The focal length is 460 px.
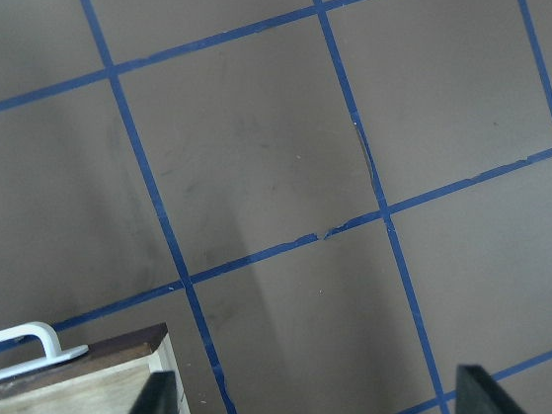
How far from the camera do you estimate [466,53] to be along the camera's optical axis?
527 millimetres

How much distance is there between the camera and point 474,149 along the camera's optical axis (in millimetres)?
533

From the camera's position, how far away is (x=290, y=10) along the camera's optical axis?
0.503 m

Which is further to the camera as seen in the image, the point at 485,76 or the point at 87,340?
the point at 485,76

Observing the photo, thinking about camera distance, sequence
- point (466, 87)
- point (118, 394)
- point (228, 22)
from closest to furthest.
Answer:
point (118, 394) < point (228, 22) < point (466, 87)

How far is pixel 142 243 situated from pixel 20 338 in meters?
0.162

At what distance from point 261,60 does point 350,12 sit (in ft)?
0.377

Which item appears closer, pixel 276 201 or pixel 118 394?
pixel 118 394

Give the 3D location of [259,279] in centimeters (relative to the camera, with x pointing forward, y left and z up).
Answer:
(51.3, 1.9, -8.1)

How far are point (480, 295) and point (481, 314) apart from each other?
0.023 meters

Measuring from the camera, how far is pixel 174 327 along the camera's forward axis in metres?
0.505

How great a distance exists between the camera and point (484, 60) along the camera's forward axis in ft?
1.738

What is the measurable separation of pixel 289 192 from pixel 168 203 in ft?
0.438

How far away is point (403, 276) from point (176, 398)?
428 mm

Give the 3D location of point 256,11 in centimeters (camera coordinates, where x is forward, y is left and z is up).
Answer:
(49.9, 2.2, 21.4)

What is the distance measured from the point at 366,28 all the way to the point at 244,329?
36.6 centimetres

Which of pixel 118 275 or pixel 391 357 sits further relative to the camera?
pixel 391 357

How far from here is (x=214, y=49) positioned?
0.496m

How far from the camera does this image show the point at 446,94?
526mm

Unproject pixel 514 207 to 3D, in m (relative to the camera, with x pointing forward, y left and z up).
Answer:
(0.543, -0.287, 0.000)

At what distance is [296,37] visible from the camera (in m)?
0.505

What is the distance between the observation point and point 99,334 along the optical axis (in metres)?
0.497

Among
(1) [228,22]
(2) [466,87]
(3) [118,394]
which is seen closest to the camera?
(3) [118,394]
